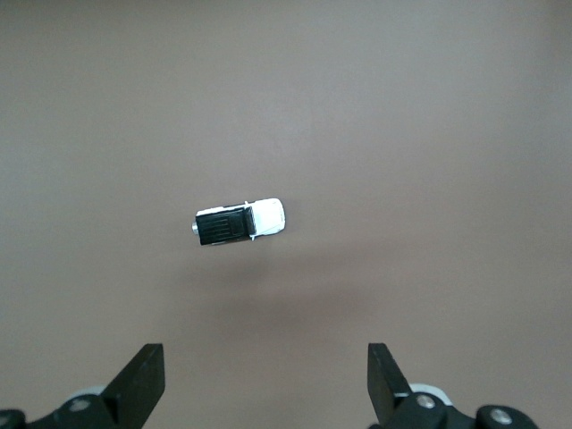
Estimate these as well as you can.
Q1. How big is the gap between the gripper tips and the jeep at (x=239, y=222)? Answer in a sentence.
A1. The gap between the jaw tips and the jeep at (x=239, y=222) is about 333 millimetres.

